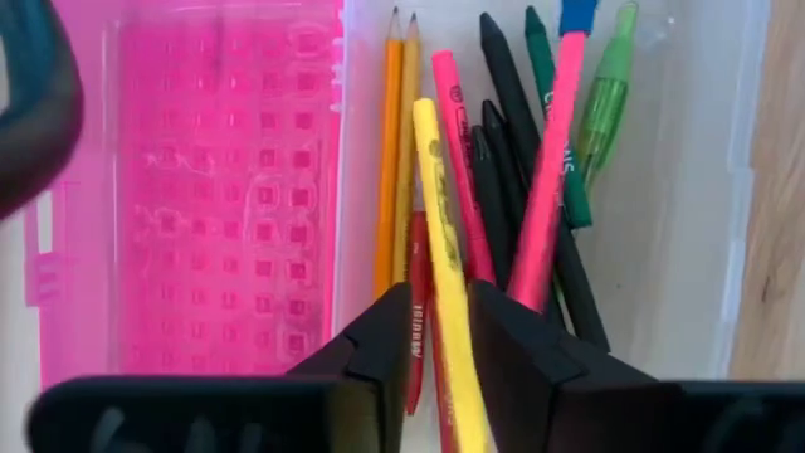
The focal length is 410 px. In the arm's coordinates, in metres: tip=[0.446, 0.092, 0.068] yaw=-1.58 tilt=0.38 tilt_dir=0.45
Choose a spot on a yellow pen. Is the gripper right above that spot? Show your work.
Yellow pen: at (445, 257)
Going straight down, the gripper lands at: (446, 295)
Gap right in the picture ≈ -0.001 m
Gap up in the picture ≈ 0.011 m
Picture right, in the arm's axes = (cos(yaw), sin(yaw)) = (cos(-1.58), sin(-1.58)) = (-0.009, -1.000)
Picture up, in the arm's axes = (-sin(yaw), cos(yaw)) = (1.000, -0.009)
Move = gap right × picture right + gap up × picture up = -0.001 × (-0.009, -1.000) + 0.011 × (1.000, -0.009) = (0.011, 0.001) m
New position = tip + move = (0.446, 0.092) + (0.011, 0.001) = (0.457, 0.093) m
Length of the move = √(0.011² + 0.001²) = 0.011 m
Lined up (within 0.02 m)? 0.011 < 0.02, so yes
